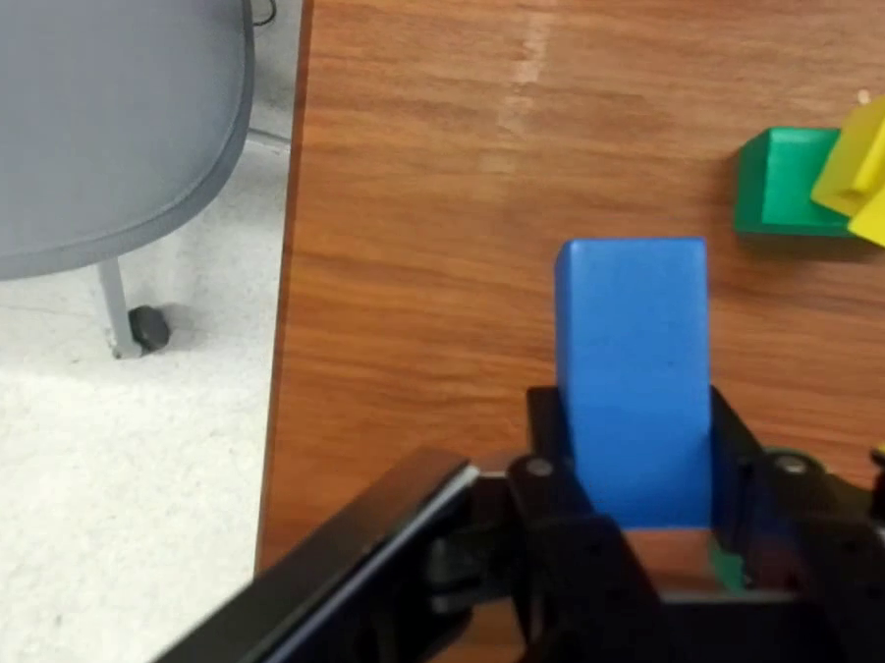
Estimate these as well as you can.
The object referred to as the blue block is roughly 6.3cm long.
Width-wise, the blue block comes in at 3.2cm.
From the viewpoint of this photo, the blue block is 15.4cm away.
